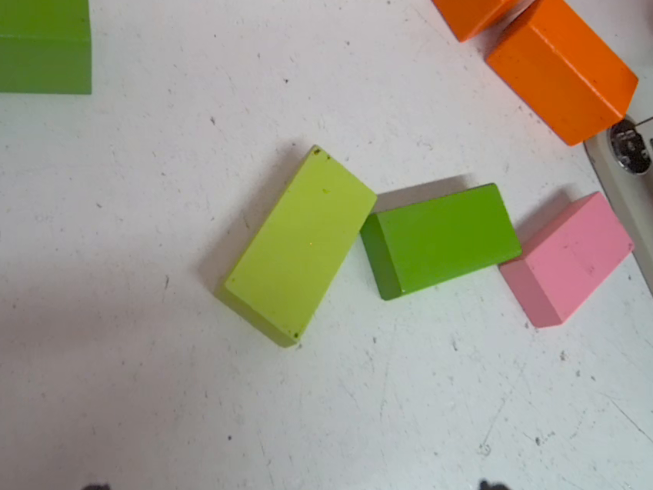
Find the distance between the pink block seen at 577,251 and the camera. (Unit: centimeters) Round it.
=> 21 cm
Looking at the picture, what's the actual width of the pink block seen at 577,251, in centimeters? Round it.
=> 3 cm
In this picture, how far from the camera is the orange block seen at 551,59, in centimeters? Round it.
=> 23 cm
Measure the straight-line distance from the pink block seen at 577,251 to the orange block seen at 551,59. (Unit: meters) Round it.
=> 0.08 m
